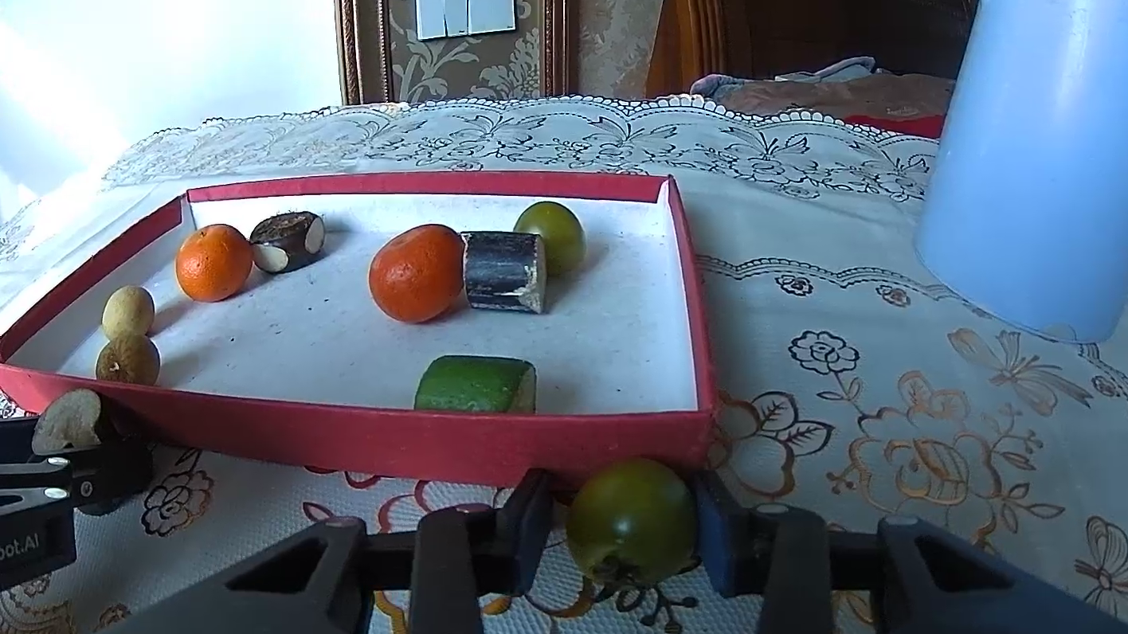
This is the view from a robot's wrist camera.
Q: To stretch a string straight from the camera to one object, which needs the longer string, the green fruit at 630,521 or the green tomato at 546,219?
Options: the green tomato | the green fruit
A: the green tomato
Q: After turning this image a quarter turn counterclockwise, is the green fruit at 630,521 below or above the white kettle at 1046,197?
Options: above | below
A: below
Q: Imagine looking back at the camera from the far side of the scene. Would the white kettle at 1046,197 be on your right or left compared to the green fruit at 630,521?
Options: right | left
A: left
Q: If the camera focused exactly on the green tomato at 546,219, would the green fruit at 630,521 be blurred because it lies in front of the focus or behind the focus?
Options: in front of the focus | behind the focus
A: in front of the focus
